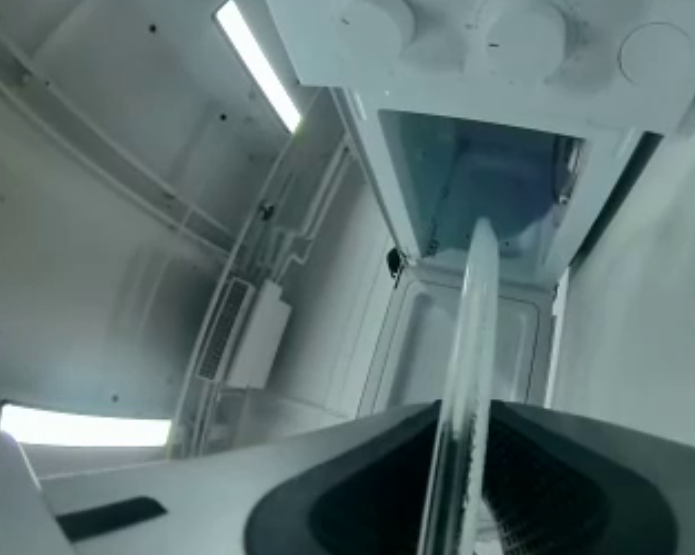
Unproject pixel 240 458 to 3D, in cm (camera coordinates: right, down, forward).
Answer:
(-2.8, 4.4, 8.2)

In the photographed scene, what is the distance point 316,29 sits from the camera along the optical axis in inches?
6.63

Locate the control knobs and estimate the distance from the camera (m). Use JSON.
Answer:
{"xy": [522, 29], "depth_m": 0.105}

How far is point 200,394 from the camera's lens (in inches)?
121.18

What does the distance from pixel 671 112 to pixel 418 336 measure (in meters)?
0.40

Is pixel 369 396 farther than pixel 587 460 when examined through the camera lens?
Yes

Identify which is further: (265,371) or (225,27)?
(265,371)

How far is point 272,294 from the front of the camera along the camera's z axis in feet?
11.02

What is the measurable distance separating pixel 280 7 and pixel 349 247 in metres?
3.43

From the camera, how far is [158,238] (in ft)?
9.10

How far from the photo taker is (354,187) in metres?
3.72

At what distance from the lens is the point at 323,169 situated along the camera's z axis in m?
3.58

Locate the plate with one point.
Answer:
(467, 398)

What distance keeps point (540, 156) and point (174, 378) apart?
344.7 cm

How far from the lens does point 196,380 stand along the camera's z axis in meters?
3.03

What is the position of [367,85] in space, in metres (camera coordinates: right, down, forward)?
(0.007, -0.119, 0.194)

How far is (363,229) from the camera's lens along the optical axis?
360.0 centimetres

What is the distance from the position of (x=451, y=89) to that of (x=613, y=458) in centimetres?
18.9

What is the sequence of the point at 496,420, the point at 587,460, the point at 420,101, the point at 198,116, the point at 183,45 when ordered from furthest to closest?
the point at 198,116 > the point at 183,45 > the point at 420,101 > the point at 496,420 > the point at 587,460
